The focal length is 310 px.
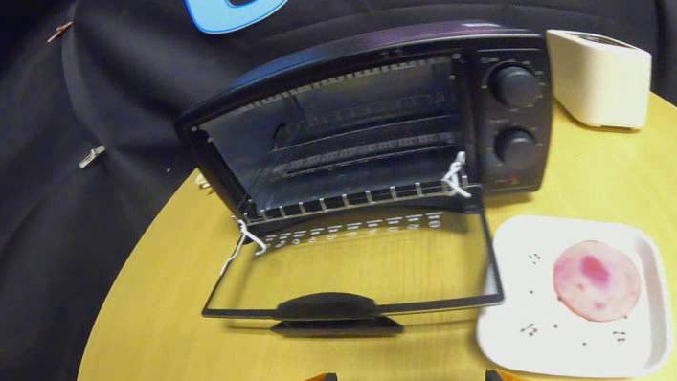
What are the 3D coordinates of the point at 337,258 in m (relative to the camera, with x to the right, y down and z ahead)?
(-0.002, 0.078, 0.311)

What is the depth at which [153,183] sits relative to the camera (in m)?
0.93

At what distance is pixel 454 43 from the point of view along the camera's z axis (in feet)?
0.65

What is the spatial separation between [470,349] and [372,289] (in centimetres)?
10.6

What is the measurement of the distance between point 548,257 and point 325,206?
0.22m

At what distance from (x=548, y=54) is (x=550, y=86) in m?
0.03

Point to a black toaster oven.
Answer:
[386,119]

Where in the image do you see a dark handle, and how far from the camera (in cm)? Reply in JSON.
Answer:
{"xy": [328, 307], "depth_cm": 22.1}

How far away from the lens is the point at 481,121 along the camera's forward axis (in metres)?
0.24

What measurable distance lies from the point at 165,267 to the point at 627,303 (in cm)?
56.4

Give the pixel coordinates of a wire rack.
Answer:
[357, 171]

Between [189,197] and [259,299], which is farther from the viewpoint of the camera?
[189,197]

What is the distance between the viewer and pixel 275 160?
42.5cm

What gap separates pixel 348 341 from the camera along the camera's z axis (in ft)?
0.75

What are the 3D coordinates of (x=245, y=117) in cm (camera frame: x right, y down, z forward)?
(-11.9, -10.8, 37.4)

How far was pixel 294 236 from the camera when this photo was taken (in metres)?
0.36

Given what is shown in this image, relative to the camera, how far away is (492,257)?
19.9 cm

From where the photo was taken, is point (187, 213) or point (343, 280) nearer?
point (343, 280)

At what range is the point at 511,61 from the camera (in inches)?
7.69

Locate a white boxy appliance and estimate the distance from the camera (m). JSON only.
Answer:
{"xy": [601, 78], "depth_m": 0.293}

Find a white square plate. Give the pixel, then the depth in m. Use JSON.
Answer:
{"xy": [625, 344], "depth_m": 0.127}
